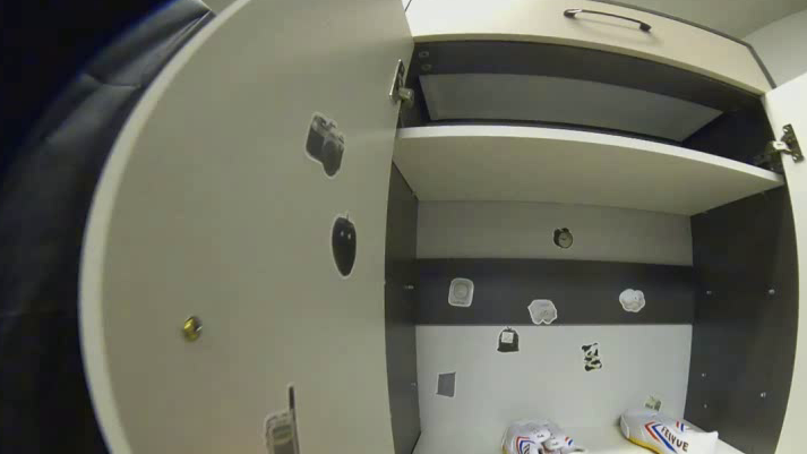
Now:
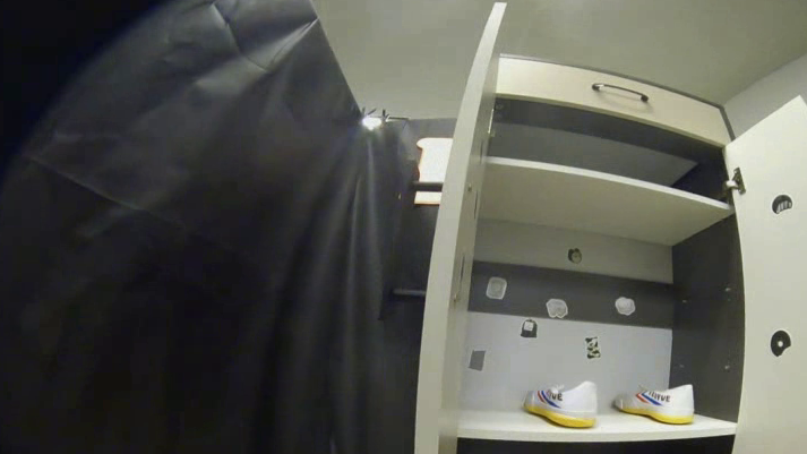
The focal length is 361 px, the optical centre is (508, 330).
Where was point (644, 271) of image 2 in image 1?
[655, 251]
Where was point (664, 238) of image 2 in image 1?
[681, 206]
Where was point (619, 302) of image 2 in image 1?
[624, 297]
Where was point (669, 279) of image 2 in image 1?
[688, 260]
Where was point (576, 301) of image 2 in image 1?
[567, 300]
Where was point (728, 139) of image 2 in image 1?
[767, 86]
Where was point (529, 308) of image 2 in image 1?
[506, 314]
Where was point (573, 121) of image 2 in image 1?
[541, 61]
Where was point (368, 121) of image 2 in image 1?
hidden
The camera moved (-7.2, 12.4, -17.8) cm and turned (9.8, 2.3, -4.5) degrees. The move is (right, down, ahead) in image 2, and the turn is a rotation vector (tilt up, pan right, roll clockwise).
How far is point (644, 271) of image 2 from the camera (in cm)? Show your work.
In image 1: (655, 251)
Lens distortion: too large to triangulate
Estimated depth ≈ 79.6 cm
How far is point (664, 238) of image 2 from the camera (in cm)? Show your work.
In image 1: (681, 206)
Lens distortion: too large to triangulate
Estimated depth ≈ 75.7 cm
